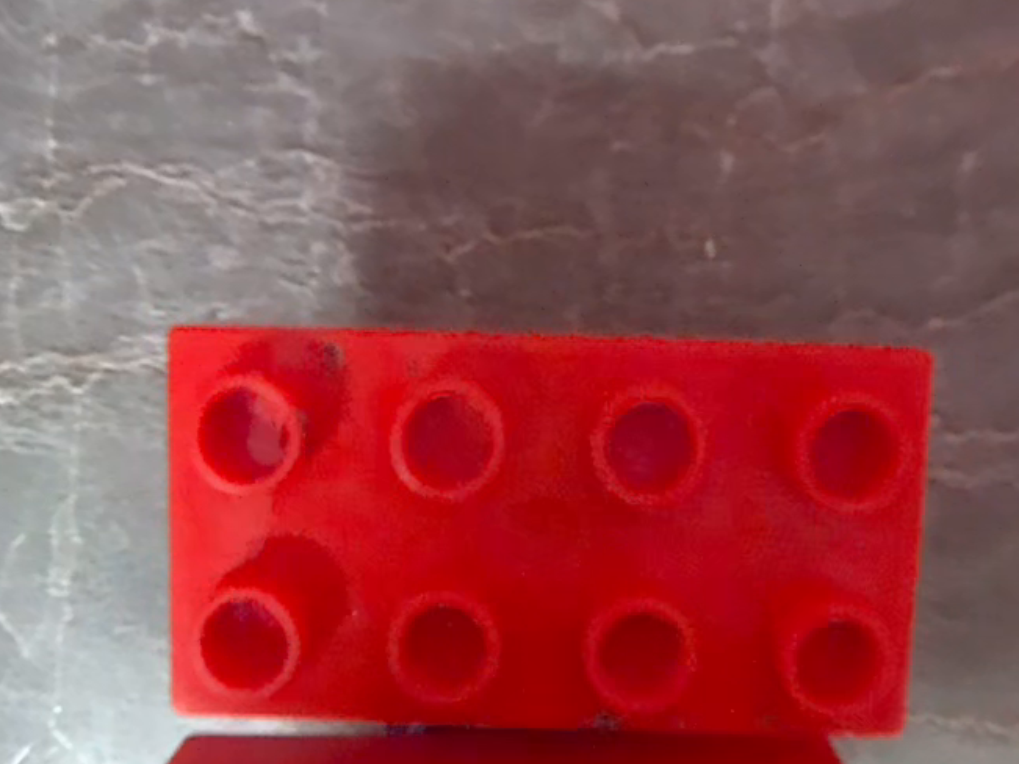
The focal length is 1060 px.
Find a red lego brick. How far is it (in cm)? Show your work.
Pixel: (481, 526)
Edge pixels: (171, 520), (917, 543)
Size in pixels = √((917 − 171)² + (543 − 520)²) = 746 px
Actual size ≈ 6.2 cm
Distance = focal length × actual size / size in pixels = 1060 × 6.2 / 746 = 8.8 cm
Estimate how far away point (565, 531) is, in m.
0.086
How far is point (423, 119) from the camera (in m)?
0.122
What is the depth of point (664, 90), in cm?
12.1
